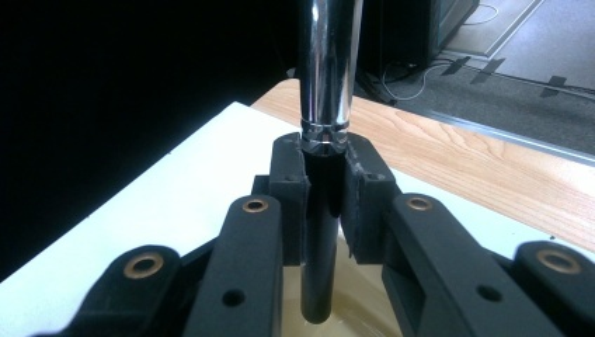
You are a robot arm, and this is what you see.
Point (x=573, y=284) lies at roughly 2 inches from the camera.
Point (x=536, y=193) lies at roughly 11 inches from the camera.
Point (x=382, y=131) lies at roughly 15 inches from the camera.
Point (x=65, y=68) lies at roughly 20 inches from the camera.
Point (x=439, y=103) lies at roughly 50 inches from the camera.
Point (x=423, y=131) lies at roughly 14 inches from the camera.
